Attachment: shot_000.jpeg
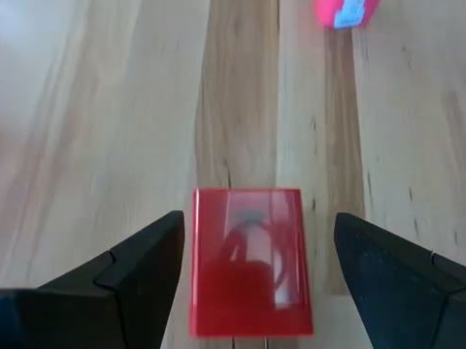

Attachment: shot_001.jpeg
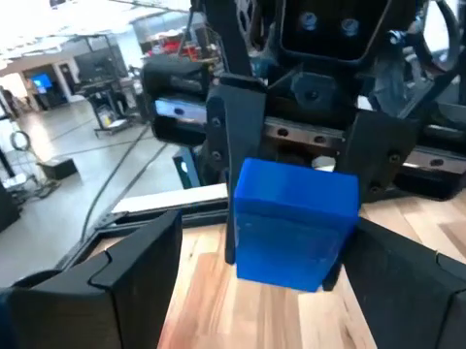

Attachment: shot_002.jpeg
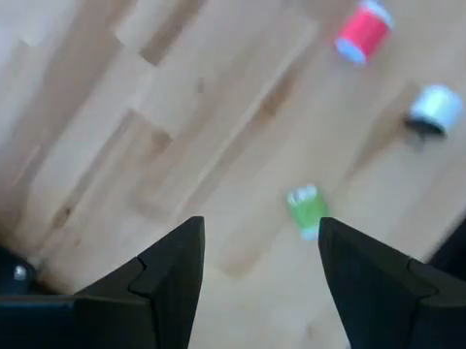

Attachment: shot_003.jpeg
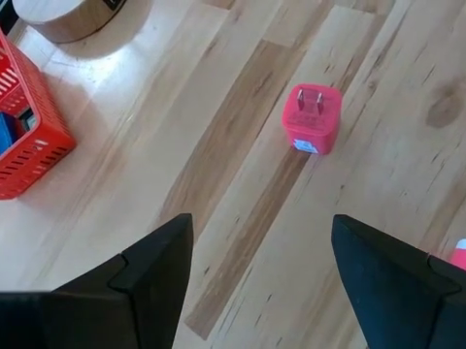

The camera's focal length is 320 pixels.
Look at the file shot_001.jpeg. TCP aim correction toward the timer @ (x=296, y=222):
Right by 0.9 cm and up by 1.2 cm
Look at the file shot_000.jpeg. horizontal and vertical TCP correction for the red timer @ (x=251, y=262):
Left by 0.2 cm and down by 1.6 cm
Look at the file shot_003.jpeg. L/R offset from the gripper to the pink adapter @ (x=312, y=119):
Right by 4.1 cm
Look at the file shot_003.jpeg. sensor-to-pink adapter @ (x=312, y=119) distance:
19.9 cm
